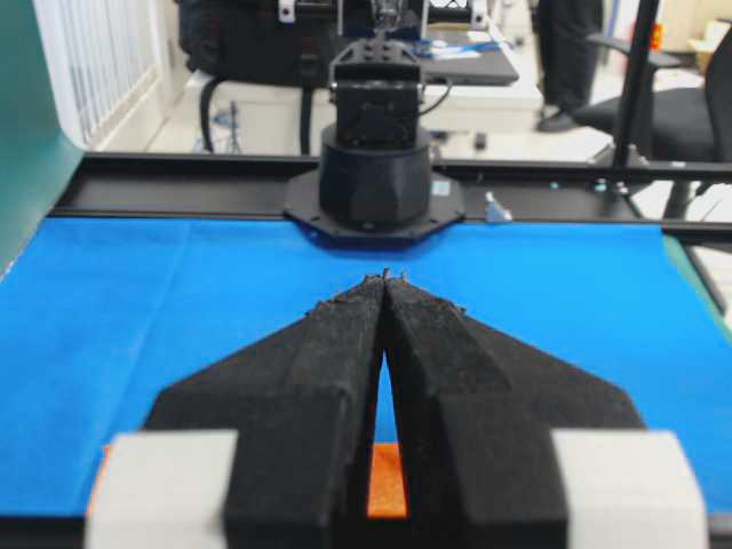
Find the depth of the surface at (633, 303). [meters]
0.71 meters

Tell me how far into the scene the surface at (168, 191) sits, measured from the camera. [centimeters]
94 centimeters

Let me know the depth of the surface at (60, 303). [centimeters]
72 centimeters

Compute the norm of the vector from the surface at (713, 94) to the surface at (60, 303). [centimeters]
158 centimeters

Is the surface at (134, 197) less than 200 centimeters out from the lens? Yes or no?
Yes

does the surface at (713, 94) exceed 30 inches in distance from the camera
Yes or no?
Yes

